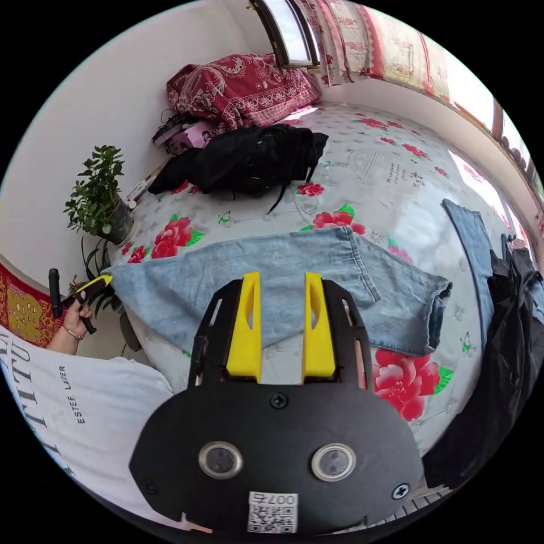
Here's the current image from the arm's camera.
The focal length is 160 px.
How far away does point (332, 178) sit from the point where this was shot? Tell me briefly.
Close to 53.3 cm.
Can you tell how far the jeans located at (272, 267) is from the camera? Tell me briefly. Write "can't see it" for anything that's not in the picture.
Looks like 42.8 cm.
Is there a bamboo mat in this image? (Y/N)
N
